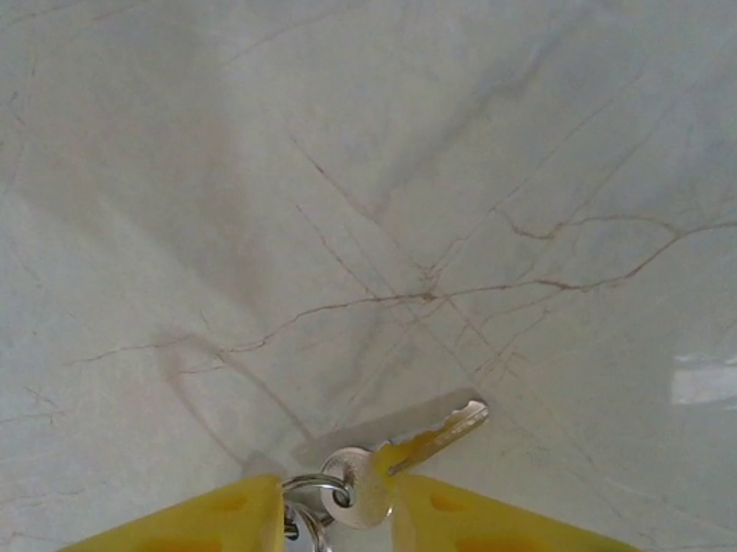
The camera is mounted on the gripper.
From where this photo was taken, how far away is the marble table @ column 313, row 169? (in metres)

The camera is 0.100 m from the marble table @ column 313, row 169.

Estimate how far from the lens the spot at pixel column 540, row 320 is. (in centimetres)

It's roughly 9.6 cm from the lens.

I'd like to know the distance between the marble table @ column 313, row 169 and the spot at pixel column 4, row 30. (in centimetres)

It's about 7.4 cm.

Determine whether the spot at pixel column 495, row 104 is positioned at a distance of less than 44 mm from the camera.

no

